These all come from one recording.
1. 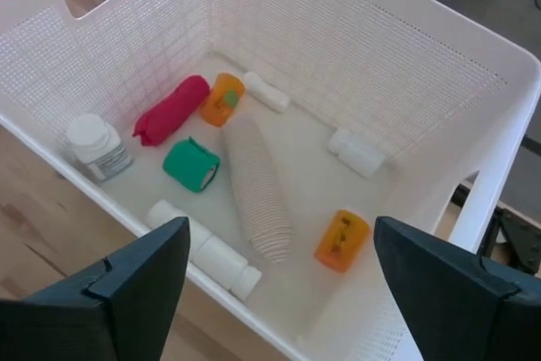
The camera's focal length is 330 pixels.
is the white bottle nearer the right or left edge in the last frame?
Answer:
left
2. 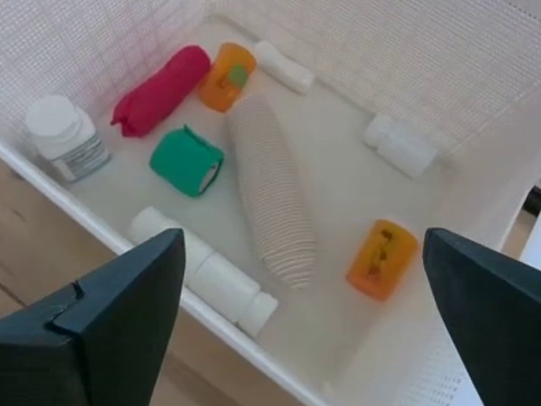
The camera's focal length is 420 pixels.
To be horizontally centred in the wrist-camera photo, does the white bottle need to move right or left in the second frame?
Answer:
right
